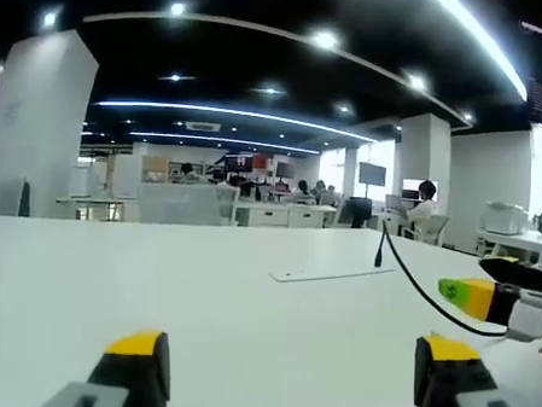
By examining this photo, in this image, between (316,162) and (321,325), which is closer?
(321,325)

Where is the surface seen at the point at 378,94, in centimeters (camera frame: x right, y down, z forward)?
(199.4, -208.3, 421.3)

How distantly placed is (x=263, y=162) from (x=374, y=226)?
346.8 cm

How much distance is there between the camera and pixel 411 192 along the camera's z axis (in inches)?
154.11

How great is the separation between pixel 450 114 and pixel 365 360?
5.568 metres

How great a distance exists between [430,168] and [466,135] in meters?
1.922

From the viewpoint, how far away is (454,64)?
8.224 ft

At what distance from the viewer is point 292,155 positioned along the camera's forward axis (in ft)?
20.280

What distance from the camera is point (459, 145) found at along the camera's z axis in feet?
15.251

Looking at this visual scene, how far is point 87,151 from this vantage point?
517.0 cm

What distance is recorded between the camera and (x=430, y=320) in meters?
0.294

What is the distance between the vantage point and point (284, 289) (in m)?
0.427

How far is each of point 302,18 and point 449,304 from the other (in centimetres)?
320.6

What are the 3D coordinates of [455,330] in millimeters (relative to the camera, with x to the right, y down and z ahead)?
(256, 175, 254)

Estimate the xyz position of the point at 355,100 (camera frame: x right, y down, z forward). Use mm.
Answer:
(1668, -2084, 4647)

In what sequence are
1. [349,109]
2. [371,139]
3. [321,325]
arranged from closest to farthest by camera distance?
[321,325] < [349,109] < [371,139]

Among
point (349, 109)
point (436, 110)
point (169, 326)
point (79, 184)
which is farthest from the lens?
point (349, 109)

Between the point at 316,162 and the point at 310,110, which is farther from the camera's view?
the point at 316,162

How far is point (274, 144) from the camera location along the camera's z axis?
599.4 centimetres

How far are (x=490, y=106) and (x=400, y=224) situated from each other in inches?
119.68

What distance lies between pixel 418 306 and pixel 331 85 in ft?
14.921

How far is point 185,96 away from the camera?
15.895 feet

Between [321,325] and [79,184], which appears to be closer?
[321,325]
